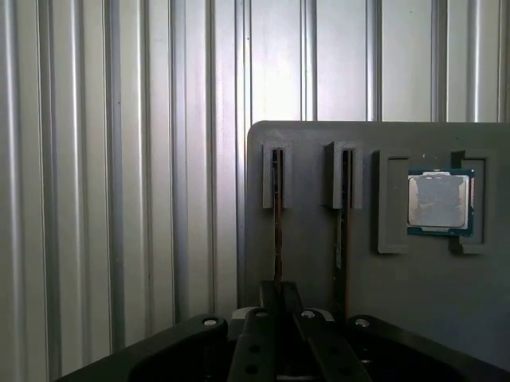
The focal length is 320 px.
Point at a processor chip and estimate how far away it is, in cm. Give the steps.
Pixel: (441, 194)
Opposite edges: (440, 234), (441, 169)
Apparent size = sqrt((441 - 440)^2 + (234 - 169)^2) = 65 px
Real size ≈ 3.6 cm
Depth = focal length * real size / apparent size = 320 * 3.6 / 65 = 17.7 cm
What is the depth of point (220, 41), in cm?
18.7
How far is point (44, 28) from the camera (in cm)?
19.0
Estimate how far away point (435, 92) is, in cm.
18.6
